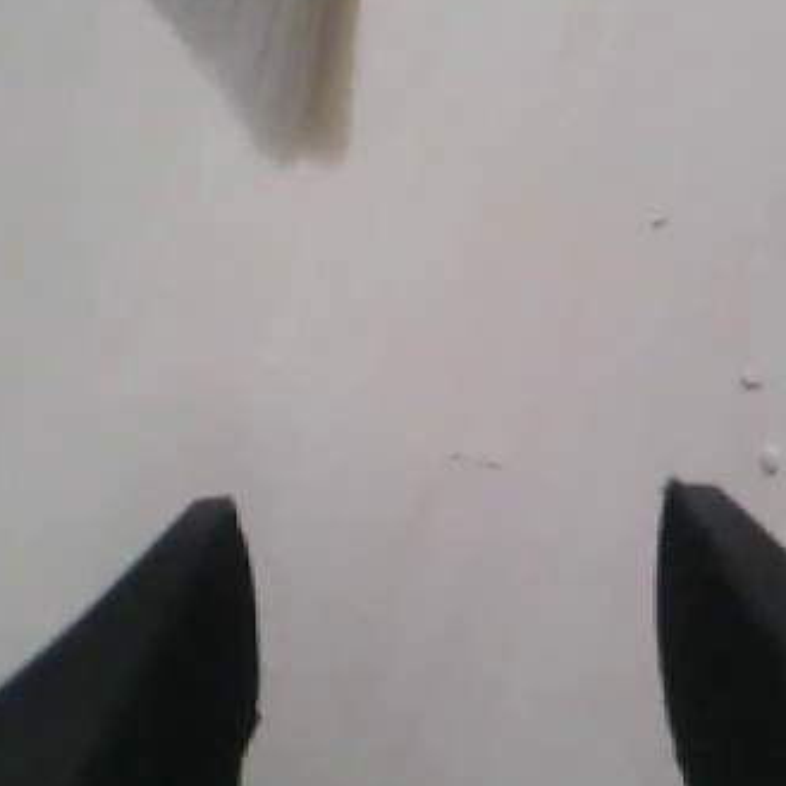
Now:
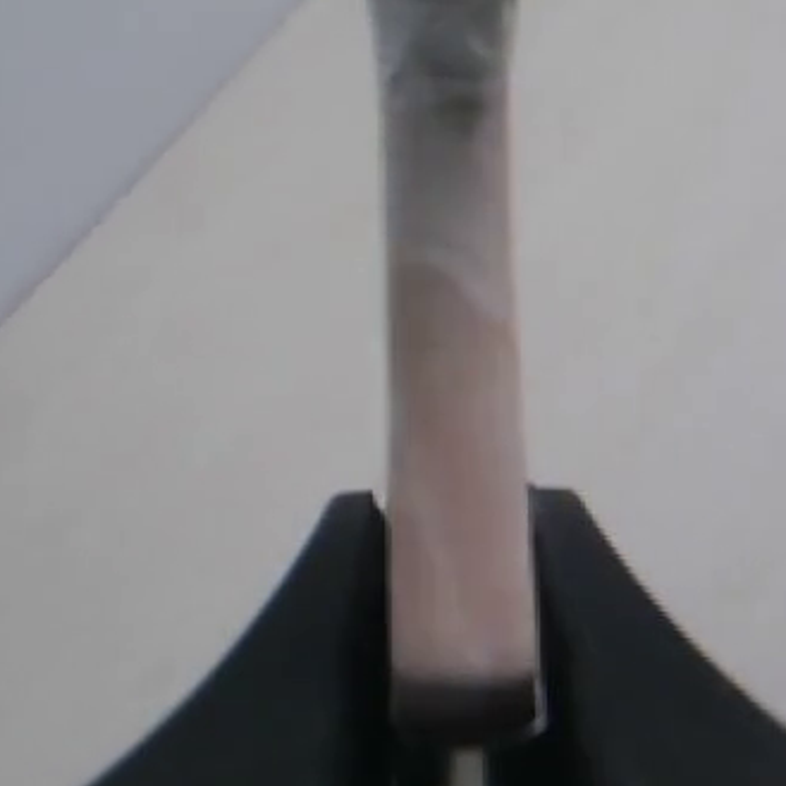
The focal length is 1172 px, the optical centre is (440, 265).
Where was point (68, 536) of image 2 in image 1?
[17, 267]
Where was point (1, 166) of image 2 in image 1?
out of view
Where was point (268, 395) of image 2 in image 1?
[142, 83]
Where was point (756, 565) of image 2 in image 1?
[578, 24]
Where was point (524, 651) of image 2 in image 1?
moved
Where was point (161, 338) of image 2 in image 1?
[38, 80]
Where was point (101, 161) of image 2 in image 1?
out of view
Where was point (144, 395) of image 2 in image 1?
[40, 131]
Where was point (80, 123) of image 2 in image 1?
out of view
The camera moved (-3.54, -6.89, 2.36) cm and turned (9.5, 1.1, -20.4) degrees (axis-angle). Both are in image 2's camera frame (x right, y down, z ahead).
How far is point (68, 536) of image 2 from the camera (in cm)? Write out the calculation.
Same point in image 1: (17, 267)
Lens distortion: small
Without the rotation = (17, 267) rotated by (-9.5, -1.1, 20.4) degrees = (-18, 305)
Disparity in y = 305 - 536 = -231 px
Pixels from centre = 305 - 265 = 40 px
Depth = (focal length * move down - pixels from centre * move ahead) / disparity = (1172 * (-6.89) - 40 * 2.36) / (-231) = (-8075.08 - 94.4) / (-231) = -8169.48 / (-231) = 35.4 cm
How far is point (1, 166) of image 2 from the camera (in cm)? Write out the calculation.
Same point in image 1: out of view, so can't triangulate
Estimated depth: about 42.7 cm
